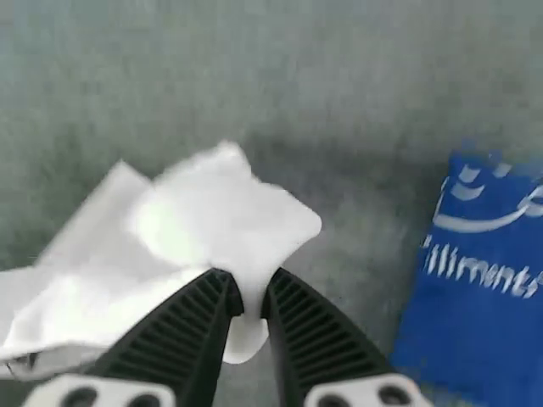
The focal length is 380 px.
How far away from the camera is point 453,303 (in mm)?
265

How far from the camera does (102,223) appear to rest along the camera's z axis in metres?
0.29

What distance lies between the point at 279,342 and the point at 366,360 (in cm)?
2.2

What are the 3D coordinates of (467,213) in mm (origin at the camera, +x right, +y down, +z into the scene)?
(134, 6, 273)

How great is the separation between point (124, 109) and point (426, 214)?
266mm

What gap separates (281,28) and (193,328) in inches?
12.01

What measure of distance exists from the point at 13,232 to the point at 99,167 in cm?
8.4

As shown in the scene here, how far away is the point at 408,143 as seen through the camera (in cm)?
32.2

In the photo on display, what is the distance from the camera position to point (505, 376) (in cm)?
26.6

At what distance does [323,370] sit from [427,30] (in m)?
0.34

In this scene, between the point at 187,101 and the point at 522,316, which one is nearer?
the point at 522,316

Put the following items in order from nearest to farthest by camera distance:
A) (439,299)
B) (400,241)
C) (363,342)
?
(363,342) → (439,299) → (400,241)

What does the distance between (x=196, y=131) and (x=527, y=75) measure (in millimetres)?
291

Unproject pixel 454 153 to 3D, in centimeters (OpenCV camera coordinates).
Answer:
(14.6, -4.2, 32.2)

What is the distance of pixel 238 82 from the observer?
0.33m

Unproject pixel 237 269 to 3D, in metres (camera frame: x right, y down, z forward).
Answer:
(-0.014, 0.022, 0.127)

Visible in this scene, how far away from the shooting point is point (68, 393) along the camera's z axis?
70 millimetres

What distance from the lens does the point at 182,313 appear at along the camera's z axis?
0.10 m

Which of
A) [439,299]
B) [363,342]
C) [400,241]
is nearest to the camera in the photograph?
[363,342]

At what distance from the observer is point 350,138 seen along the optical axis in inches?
12.69

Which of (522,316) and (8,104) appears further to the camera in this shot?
(8,104)

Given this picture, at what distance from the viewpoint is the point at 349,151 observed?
32.1cm
